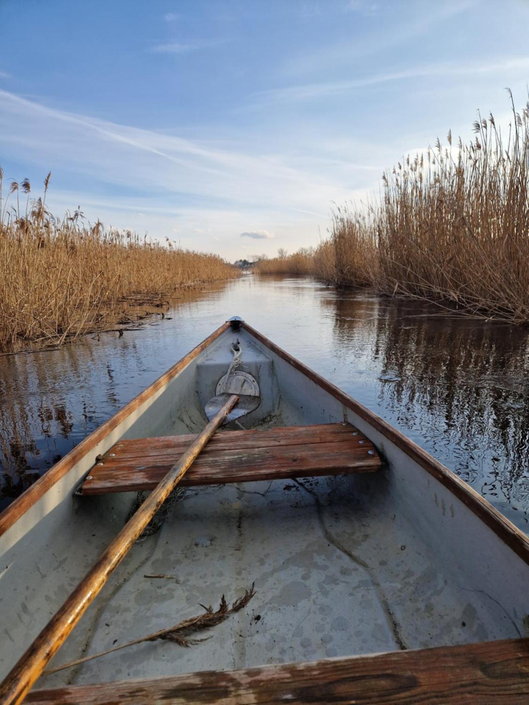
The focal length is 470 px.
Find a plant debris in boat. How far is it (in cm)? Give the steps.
Location: (177, 629)
Opposite edges: (42, 674), (254, 593)
Apparent size = √((254 − 42)² + (674 − 593)²) = 227 px
Physical size ≈ 45.0 cm
Distance from the camera = focal length × physical size ÷ apparent size = 470 × 45.0 ÷ 227 = 93.2 cm
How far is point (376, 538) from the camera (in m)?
1.132
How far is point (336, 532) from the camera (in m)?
1.179
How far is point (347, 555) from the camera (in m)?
1.099
